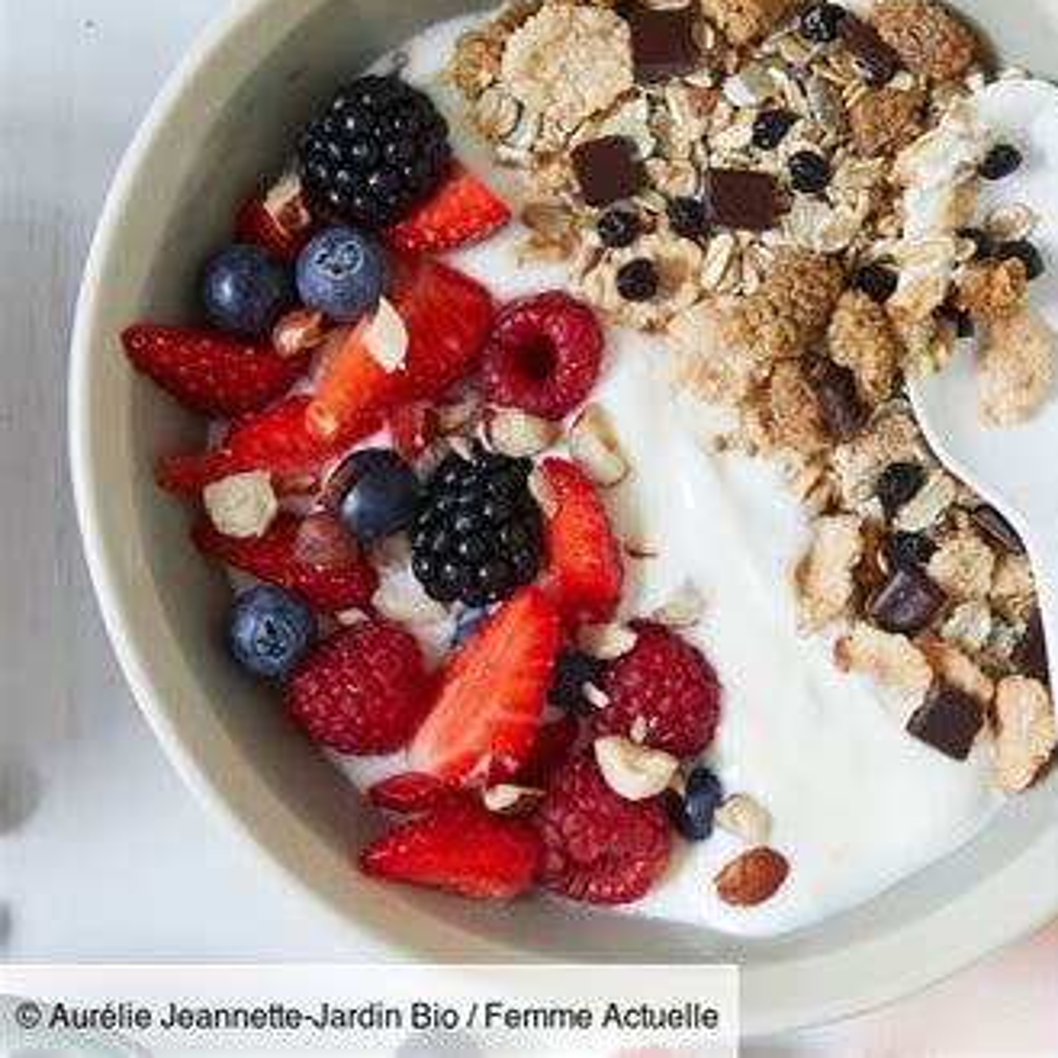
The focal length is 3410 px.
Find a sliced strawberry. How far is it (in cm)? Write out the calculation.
Position in the image: (262, 448)
Opposite edges: (159, 477), (374, 419)
Span in the image = sqrt((374 - 159)^2 + (477 - 419)^2) = 223 px
Physical span: about 3.0 cm
Depth = focal length * physical span / span in the image = 3410 * 3.0 / 223 = 45.9 cm
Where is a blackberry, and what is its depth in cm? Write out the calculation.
Position in the image: (477, 529)
Opposite edges: (458, 599), (496, 455)
Span in the image = sqrt((496 - 458)^2 + (599 - 455)^2) = 149 px
Physical span: about 2.0 cm
Depth = focal length * physical span / span in the image = 3410 * 2.0 / 149 = 45.8 cm
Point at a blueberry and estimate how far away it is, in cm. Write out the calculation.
Position in the image: (271, 631)
Opposite edges: (255, 586), (287, 676)
Span in the image = sqrt((287 - 255)^2 + (676 - 586)^2) = 96 px
Physical span: about 1.3 cm
Depth = focal length * physical span / span in the image = 3410 * 1.3 / 96 = 46.2 cm
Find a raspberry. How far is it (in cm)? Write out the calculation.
Position in the image: (599, 837)
Opposite edges: (551, 776), (641, 895)
Span in the image = sqrt((641 - 551)^2 + (895 - 776)^2) = 149 px
Physical span: about 2.0 cm
Depth = focal length * physical span / span in the image = 3410 * 2.0 / 149 = 45.8 cm
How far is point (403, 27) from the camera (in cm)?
46.2
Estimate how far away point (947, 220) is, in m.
0.453
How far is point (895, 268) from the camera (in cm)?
45.6
